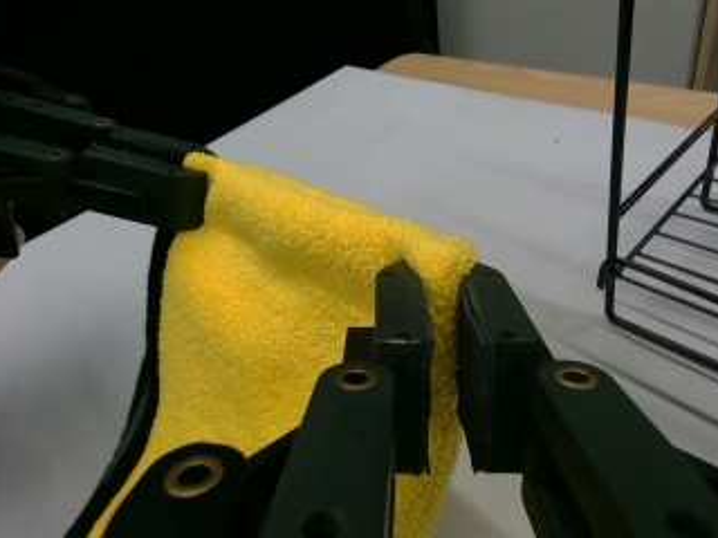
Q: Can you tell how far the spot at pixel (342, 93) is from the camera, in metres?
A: 0.561 m
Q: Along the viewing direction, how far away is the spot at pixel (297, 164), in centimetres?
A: 45.3 cm
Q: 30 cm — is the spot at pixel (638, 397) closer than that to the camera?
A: Yes
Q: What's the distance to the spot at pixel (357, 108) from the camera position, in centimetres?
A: 51.2 cm
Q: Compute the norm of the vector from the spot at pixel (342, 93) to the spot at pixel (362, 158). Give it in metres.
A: 0.169 m
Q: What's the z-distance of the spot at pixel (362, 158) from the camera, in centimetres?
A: 43.0 cm
